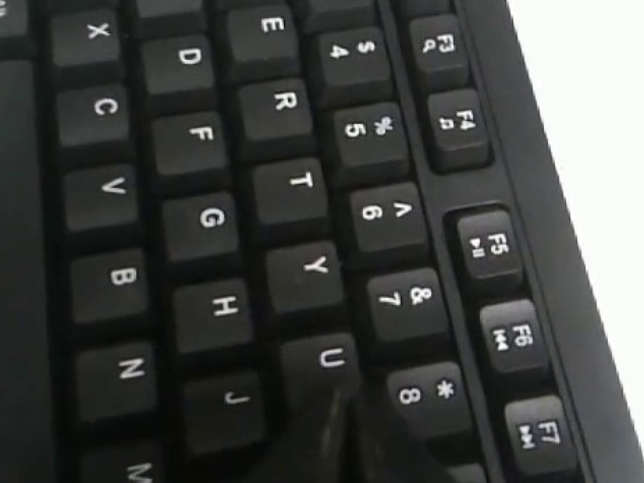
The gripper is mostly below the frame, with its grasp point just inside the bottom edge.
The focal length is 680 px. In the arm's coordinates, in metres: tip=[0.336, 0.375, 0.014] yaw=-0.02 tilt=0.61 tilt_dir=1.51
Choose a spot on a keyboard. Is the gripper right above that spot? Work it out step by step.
Keyboard: at (249, 192)
Going straight down, the gripper lands at: (346, 472)
Offset right in the image ≈ -0.020 m
Offset up in the image ≈ 0.056 m
Image right, in the arm's axes = (cos(yaw), sin(yaw)) = (cos(-0.02), sin(-0.02)) = (1.000, -0.020)
Image up, in the arm's axes = (-sin(yaw), cos(yaw)) = (0.020, 1.000)
Move = offset right * image right + offset up * image up = -0.020 * (1.000, -0.020) + 0.056 * (0.020, 1.000) = (-0.019, 0.056) m
Target = tip + move = (0.336, 0.375) + (-0.019, 0.056) = (0.317, 0.431) m
Distance to move = sqrt((-0.019)^2 + 0.056^2) = 0.059 m
Lined up (within 0.02 m)? 0.059 >= 0.02, so no
